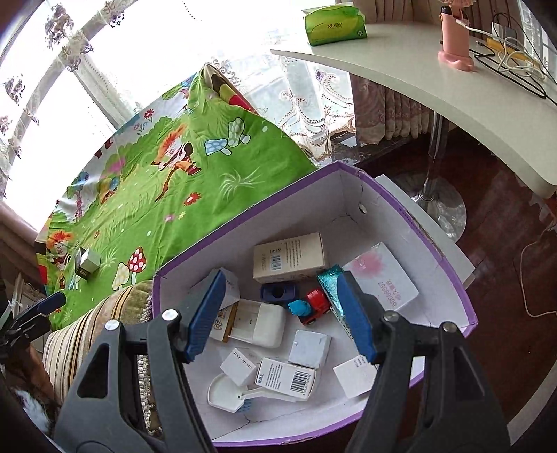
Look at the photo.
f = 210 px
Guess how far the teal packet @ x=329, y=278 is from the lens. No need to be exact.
0.25 m
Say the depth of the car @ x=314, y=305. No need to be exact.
0.25 m
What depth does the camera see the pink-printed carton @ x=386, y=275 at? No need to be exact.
0.23 m
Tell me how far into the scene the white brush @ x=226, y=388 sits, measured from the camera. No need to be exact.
0.21 m
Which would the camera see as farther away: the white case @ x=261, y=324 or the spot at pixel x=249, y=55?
the spot at pixel x=249, y=55
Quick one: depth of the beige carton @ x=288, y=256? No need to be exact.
0.27 m
